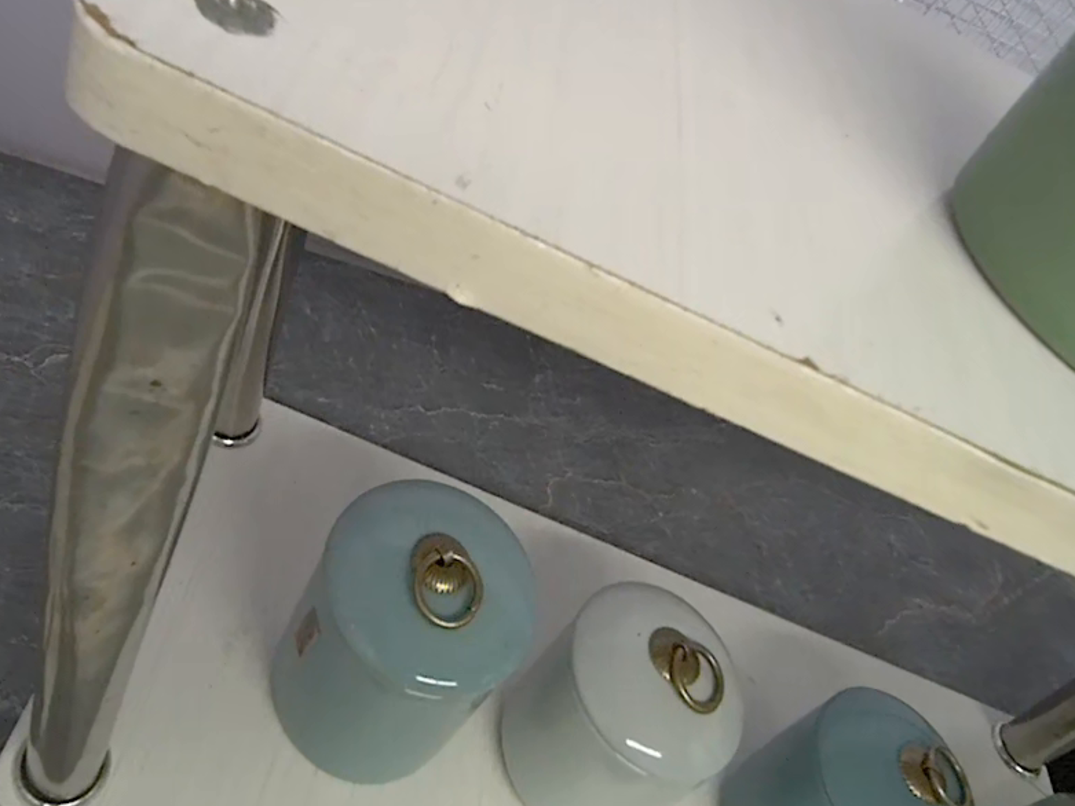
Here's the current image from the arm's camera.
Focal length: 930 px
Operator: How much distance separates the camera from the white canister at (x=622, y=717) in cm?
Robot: 33cm or so.
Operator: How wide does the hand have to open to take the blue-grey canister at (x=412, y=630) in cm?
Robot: It's about 7cm across.
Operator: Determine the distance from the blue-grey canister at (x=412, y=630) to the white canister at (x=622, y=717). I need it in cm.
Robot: The distance is about 8cm.
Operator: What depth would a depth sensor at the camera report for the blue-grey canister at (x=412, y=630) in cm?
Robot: Approximately 31cm.
